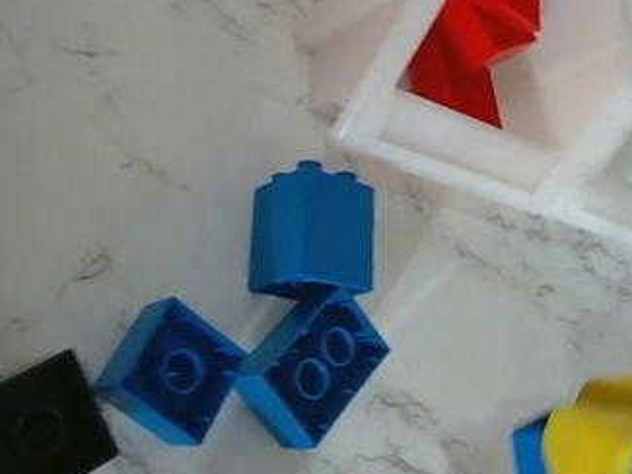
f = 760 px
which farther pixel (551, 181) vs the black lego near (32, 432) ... Pixel (551, 181)
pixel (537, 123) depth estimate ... 336 mm
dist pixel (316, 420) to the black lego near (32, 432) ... 91 mm
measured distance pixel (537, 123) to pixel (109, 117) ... 188 mm
